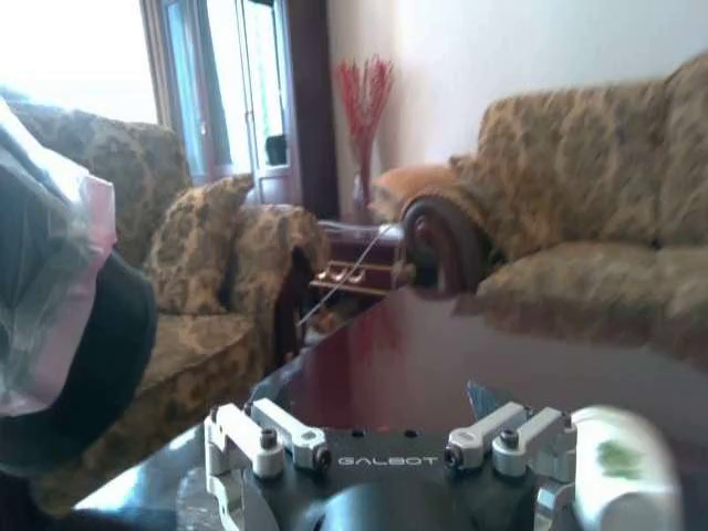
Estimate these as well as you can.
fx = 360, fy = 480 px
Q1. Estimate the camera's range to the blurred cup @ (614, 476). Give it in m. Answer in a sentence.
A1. I'd say 0.30m.

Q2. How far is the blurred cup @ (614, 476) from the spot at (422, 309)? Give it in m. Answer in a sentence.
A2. That's roughly 0.57m.

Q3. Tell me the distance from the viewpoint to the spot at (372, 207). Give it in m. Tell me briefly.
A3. Roughly 2.19m.

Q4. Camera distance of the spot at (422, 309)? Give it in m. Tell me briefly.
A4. 0.87m.

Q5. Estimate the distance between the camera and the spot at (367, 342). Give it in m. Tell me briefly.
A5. Estimated at 0.72m.

